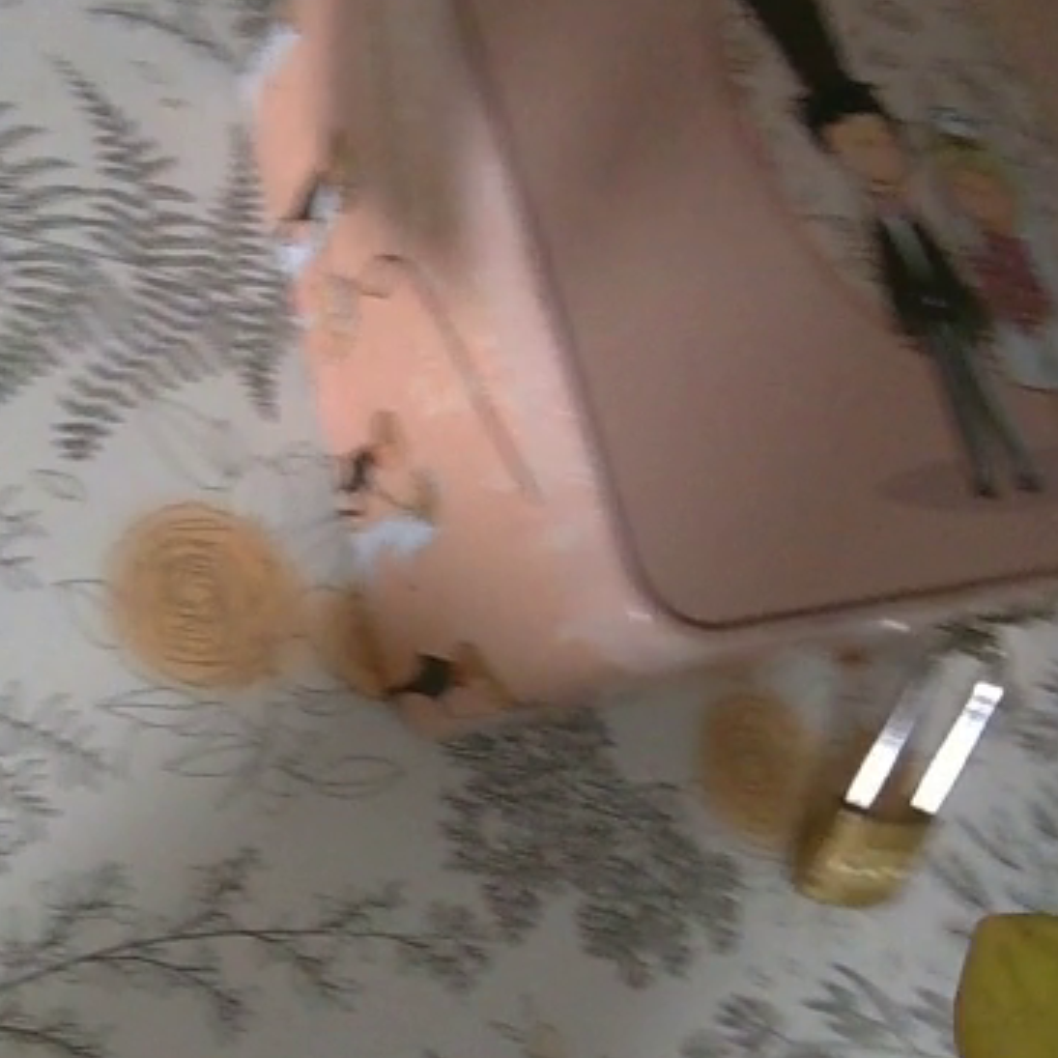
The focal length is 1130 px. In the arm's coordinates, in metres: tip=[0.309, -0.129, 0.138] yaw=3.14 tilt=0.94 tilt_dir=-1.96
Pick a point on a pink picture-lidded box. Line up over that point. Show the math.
Pink picture-lidded box: pixel (772, 285)
Going straight down, the gripper lands at: (70, 1014)
Error right in the picture ≈ 0.098 m
Error up in the picture ≈ 0.123 m
Picture right, in the arm's axes = (cos(yaw), sin(yaw)) = (cos(3.14), sin(3.14)) = (-1.000, 0.002)
Picture up, in the arm's axes = (-sin(yaw), cos(yaw)) = (-0.002, -1.000)
Move = error right · picture right + error up · picture up = 0.098 · (-1.000, 0.002) + 0.123 · (-0.002, -1.000) = (-0.098, -0.123) m
Goal = tip + move = (0.309, -0.129) + (-0.098, -0.123) = (0.211, -0.252) m
Distance to move = √((-0.098)² + (-0.123)²) = 0.157 m
Lined up to begin with (within 0.02 m)? 0.157 ≥ 0.02, so no
